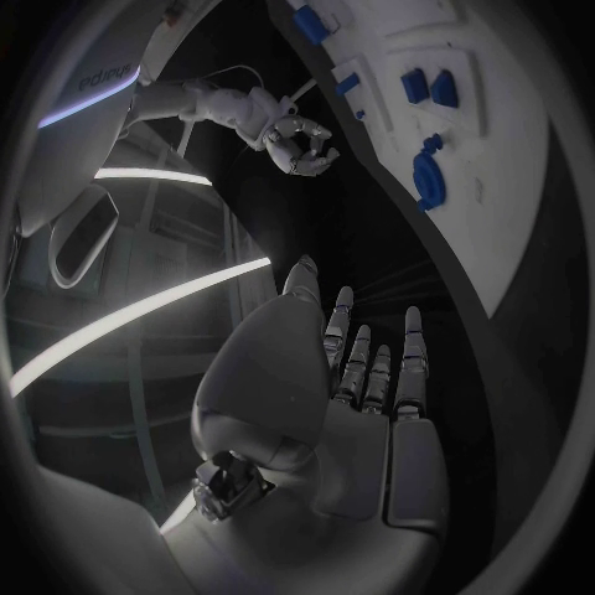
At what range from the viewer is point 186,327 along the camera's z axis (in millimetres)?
1849

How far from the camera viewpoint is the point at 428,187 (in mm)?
138

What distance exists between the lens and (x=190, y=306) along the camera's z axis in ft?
6.420

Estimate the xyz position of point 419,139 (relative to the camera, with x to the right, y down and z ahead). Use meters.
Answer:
(0.128, -0.136, 0.121)

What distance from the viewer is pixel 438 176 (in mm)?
120

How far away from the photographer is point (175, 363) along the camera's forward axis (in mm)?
1618

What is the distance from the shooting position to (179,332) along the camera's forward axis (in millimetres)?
1755

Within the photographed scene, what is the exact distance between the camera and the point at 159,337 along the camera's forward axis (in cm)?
153.7

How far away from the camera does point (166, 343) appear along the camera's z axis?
1.592 m

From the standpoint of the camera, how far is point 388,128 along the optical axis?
0.542ft
